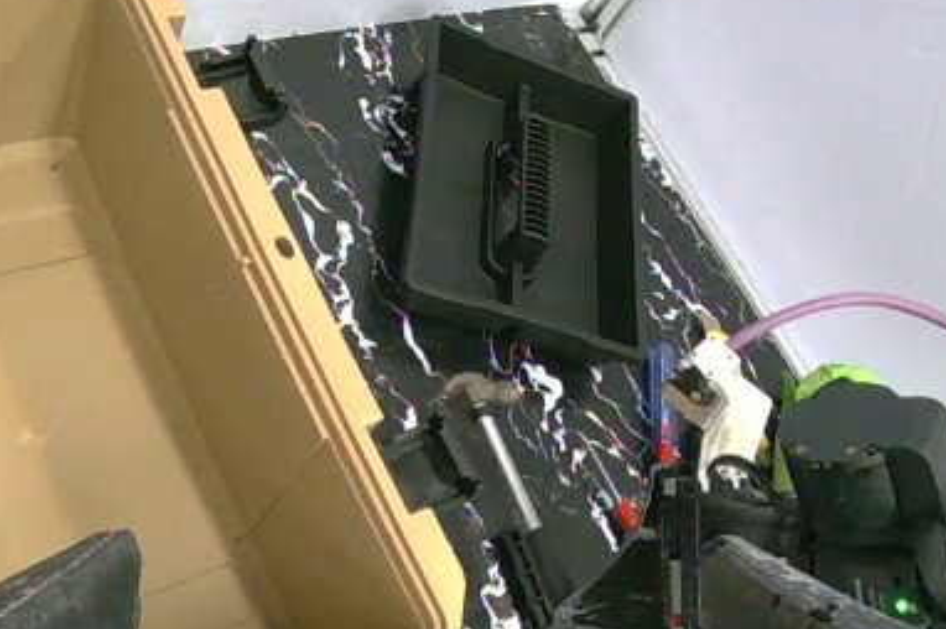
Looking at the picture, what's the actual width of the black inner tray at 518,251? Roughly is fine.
roughly 20 cm

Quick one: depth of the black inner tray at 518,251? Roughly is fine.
I'd say 76 cm.

